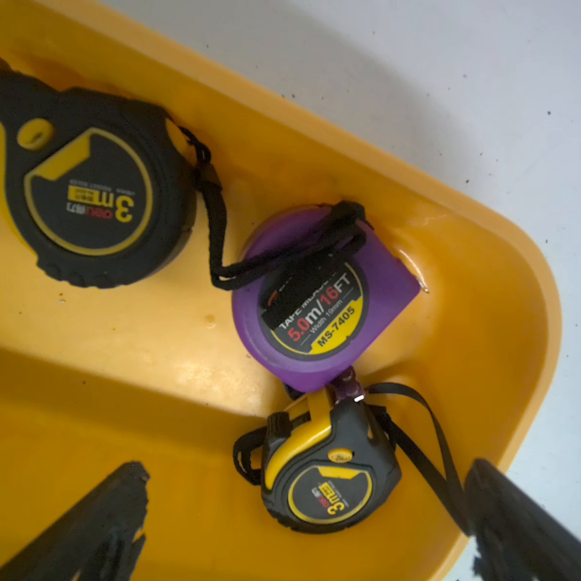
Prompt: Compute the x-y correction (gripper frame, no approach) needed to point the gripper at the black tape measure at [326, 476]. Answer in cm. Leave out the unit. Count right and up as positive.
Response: 1, -5

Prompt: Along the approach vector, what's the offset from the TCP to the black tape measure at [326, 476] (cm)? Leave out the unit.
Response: 3

